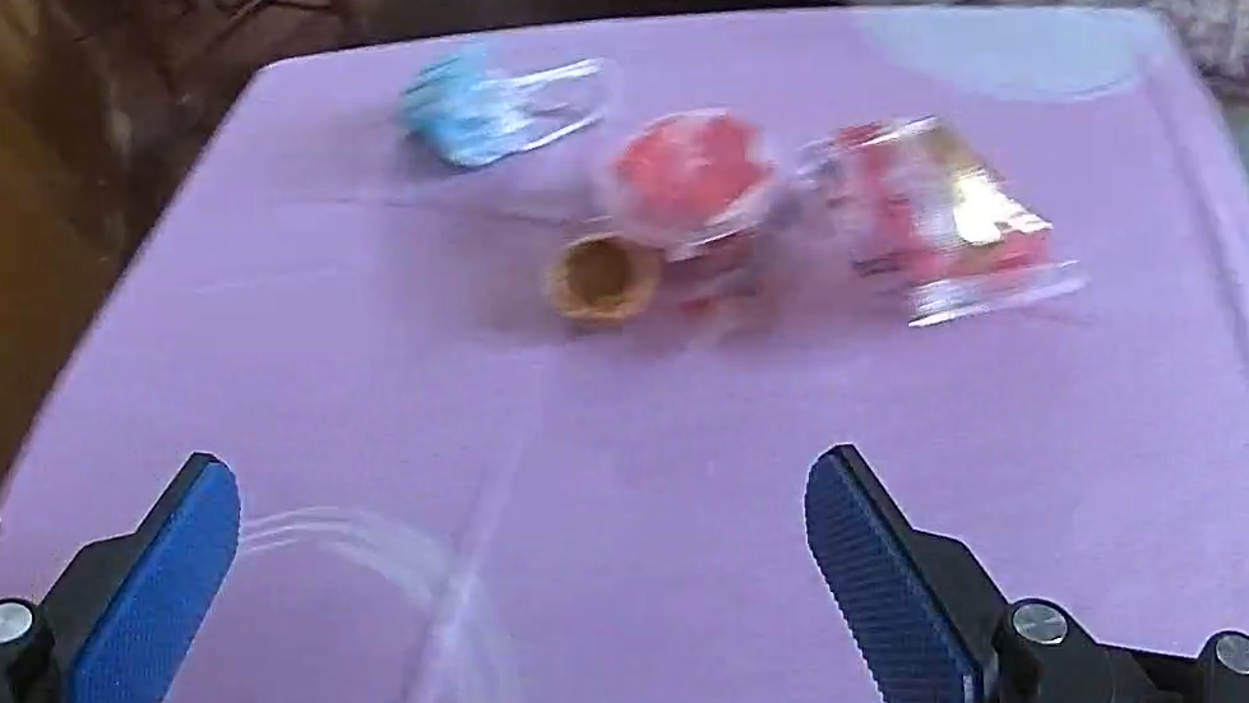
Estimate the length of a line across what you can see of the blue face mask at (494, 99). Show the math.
Real span ≈ 9.2 cm
Endpoints: (408, 130), (603, 62)
Span in the image = sqrt((603 - 408)^2 + (130 - 62)^2) = 207 px
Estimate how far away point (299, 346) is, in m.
0.285
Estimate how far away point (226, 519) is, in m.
0.104
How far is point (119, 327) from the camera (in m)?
0.330
